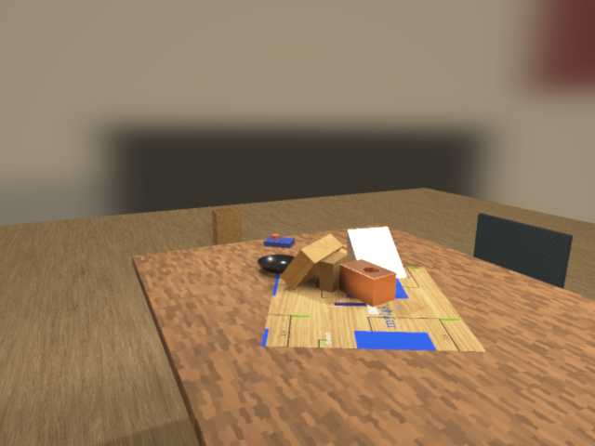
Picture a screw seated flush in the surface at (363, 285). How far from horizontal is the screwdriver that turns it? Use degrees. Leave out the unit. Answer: 0
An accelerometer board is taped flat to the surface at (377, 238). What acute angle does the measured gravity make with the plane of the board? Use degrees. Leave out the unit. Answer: 48
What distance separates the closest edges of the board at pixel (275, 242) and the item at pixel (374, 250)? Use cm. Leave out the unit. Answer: 22.2
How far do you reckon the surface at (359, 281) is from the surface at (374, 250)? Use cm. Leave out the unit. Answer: 19.9
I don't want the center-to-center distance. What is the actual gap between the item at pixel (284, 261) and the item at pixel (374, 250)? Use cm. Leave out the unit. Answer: 13.3
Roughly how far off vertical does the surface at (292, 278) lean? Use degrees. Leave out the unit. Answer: 0
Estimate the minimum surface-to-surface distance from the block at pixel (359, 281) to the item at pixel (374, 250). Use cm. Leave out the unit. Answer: 1.8
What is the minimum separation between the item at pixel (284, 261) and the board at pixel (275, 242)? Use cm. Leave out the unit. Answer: 13.7
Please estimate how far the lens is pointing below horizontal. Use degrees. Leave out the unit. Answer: 14
